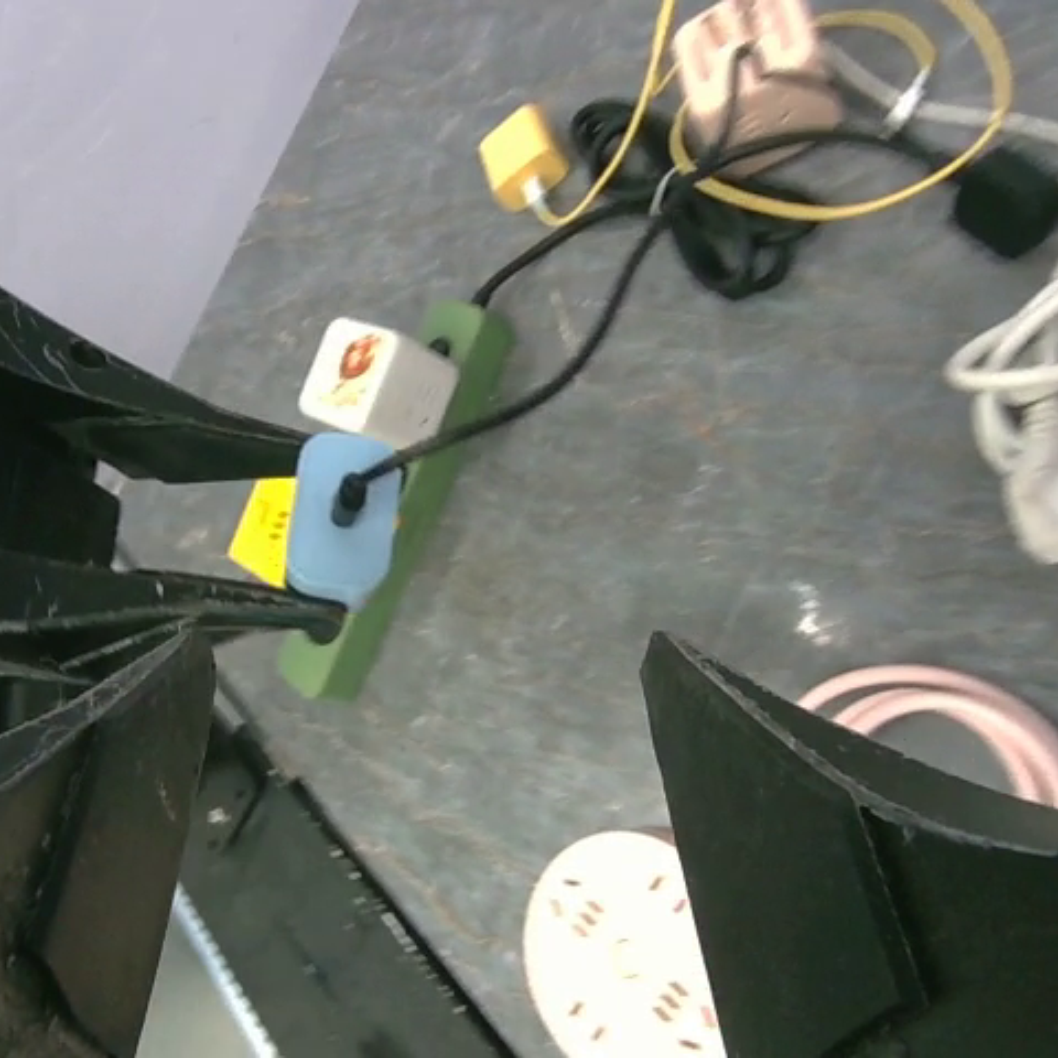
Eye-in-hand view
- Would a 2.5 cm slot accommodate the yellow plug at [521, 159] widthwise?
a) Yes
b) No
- b)
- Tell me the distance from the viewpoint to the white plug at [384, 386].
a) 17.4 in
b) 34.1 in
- a)
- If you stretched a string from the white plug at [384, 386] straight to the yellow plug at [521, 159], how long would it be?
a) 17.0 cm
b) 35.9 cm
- a)
